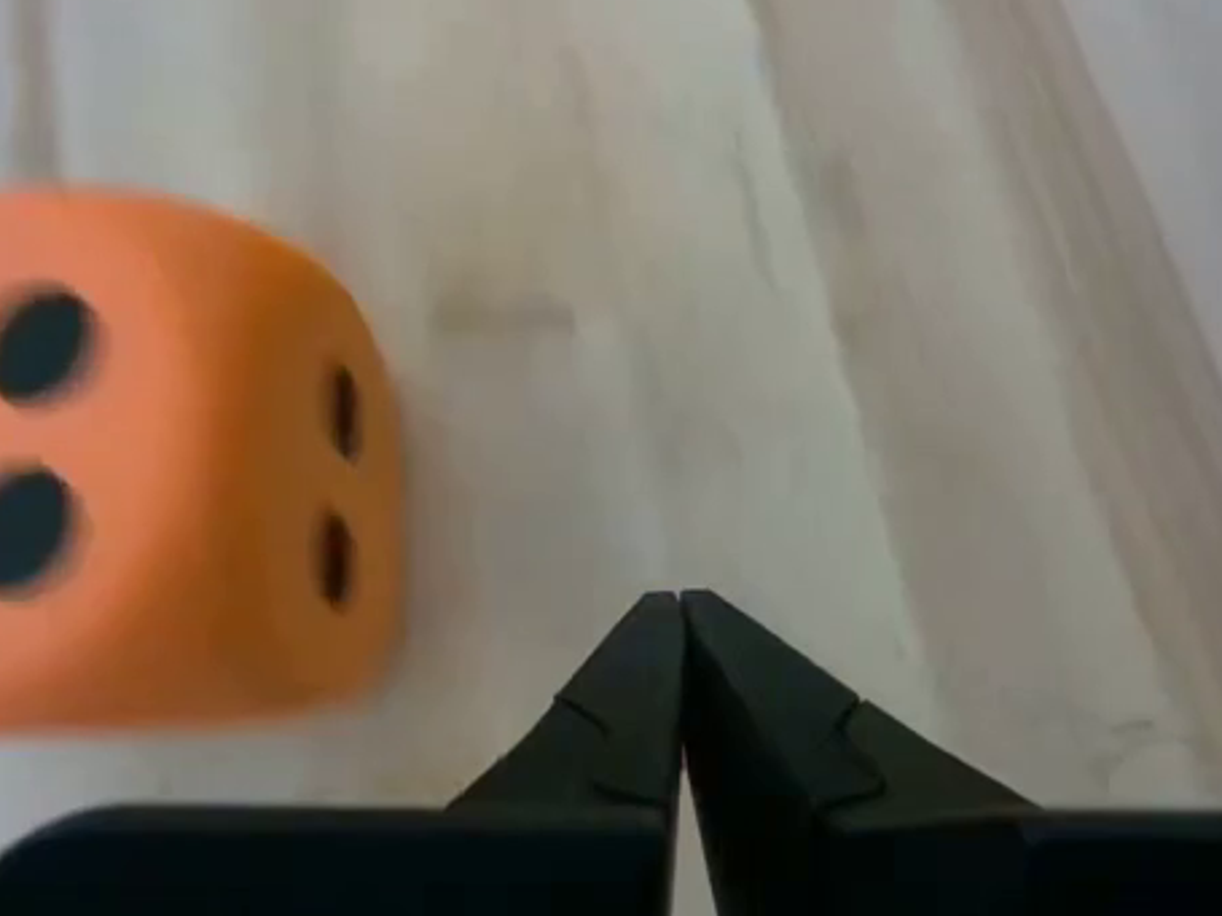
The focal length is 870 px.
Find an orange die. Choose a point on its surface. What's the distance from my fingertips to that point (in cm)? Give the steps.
Where the fingertips would meet: pixel (681, 622), depth ≈ 11.0 cm
Orange die: pixel (71, 458), depth ≈ 11.1 cm
Forward = object depth - fingertip depth = 11.1 - 11.0 = 0.1 cm
Right of the fingertips ≈ -7.8 cm
Down from the fingertips ≈ -2.1 cm
Distance = √(forward² + right² + down²) = √(0.1² + (-7.8)² + (-2.1)²) = 8.1 cm
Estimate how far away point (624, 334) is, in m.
0.20
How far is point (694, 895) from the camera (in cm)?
17.0
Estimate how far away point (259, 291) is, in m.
0.13
